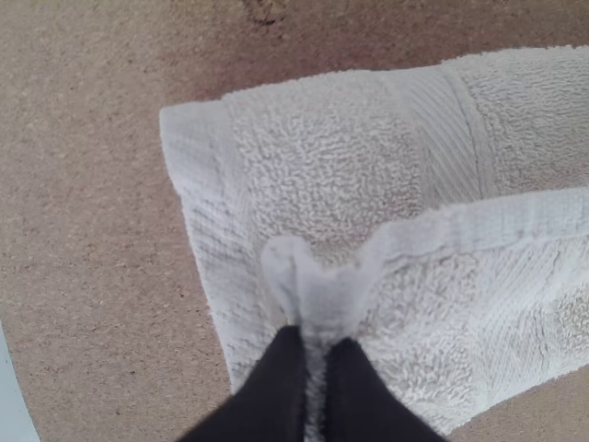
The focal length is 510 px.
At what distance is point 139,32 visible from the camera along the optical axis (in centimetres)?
15.3

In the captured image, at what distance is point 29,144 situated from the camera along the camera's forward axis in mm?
156

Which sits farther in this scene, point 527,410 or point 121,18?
point 527,410

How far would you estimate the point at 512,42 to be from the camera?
6.43 inches

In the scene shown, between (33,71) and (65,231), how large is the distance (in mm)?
62

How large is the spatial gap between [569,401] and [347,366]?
170 millimetres

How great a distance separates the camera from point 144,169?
162 millimetres

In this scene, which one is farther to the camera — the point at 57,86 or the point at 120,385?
the point at 120,385

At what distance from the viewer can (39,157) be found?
158 millimetres

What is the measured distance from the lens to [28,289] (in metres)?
0.17

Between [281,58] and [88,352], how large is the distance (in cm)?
13.0

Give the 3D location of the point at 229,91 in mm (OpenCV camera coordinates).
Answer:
(-29, -46, 160)

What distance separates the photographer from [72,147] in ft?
0.52

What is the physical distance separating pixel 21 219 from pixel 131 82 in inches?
2.65

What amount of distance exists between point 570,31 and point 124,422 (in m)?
0.24

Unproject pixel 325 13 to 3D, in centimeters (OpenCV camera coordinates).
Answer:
(0.3, -7.3, 15.7)

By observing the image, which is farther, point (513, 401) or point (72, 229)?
point (513, 401)

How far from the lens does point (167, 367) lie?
6.97 inches

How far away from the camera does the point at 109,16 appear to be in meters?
0.15

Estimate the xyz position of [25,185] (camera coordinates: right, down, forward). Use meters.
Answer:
(-0.109, -0.017, 0.159)
